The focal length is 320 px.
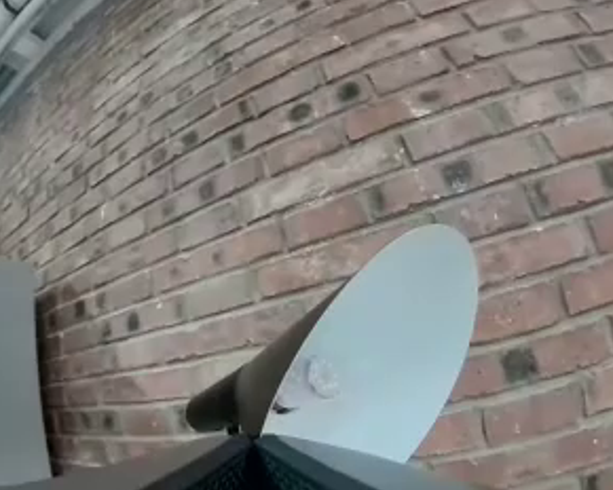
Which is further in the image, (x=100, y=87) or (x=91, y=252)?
(x=100, y=87)

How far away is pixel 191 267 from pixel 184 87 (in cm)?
36.7

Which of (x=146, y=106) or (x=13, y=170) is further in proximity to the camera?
(x=13, y=170)

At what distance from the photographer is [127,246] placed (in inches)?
21.08

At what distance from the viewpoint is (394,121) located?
1.396 ft

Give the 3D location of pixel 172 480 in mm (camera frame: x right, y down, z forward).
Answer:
(-35, 63, 67)

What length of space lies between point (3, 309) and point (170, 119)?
1.622ft

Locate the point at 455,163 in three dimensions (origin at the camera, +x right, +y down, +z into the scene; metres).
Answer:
(0.187, -0.103, 0.389)

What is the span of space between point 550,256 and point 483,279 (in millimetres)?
86

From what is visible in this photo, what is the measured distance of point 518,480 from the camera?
0.280 meters

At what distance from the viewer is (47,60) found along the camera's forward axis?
0.916m

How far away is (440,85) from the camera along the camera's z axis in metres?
0.416

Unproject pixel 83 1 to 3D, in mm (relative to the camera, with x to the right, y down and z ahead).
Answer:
(-855, -1019, 948)

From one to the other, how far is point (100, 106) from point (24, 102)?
0.636 meters

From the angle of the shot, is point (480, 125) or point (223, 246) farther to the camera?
point (223, 246)

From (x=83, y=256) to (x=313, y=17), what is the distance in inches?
25.37

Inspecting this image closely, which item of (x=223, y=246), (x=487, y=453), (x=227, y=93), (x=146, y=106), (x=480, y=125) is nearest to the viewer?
(x=487, y=453)

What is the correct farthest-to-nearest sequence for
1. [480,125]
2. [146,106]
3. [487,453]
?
[146,106] > [480,125] > [487,453]

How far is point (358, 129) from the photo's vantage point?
1.440 ft

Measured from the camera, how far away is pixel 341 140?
44.5 centimetres

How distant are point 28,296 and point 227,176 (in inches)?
18.96

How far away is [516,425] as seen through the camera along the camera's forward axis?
29.9 cm

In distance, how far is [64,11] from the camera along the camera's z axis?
0.996 meters
